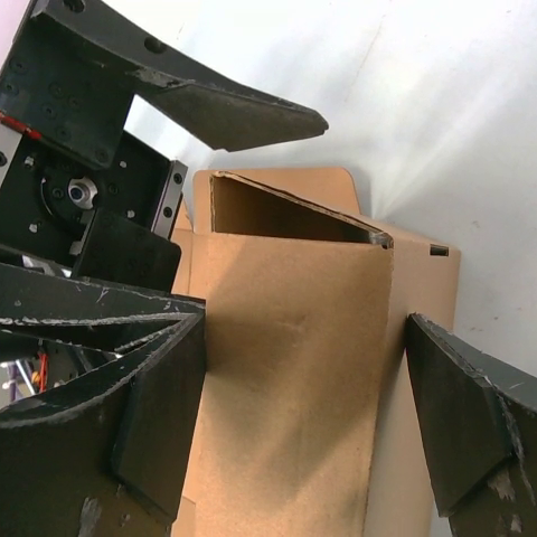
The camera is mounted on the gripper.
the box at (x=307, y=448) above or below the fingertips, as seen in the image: Below.
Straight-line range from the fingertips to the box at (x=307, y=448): 4.1 centimetres.
